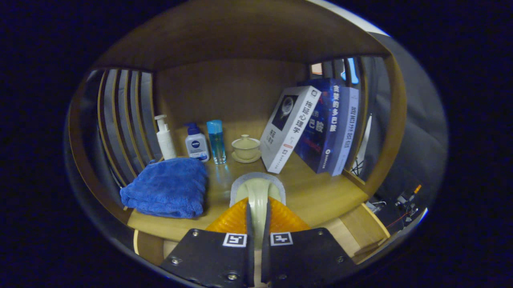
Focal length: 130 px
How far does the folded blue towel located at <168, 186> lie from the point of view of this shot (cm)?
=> 18.2cm.
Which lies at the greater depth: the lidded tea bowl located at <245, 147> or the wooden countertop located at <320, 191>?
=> The lidded tea bowl.
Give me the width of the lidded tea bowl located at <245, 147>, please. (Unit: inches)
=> 2.8in.
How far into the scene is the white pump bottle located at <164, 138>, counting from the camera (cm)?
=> 30.1cm.
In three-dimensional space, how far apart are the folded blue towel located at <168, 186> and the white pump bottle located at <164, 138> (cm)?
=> 19.5cm.
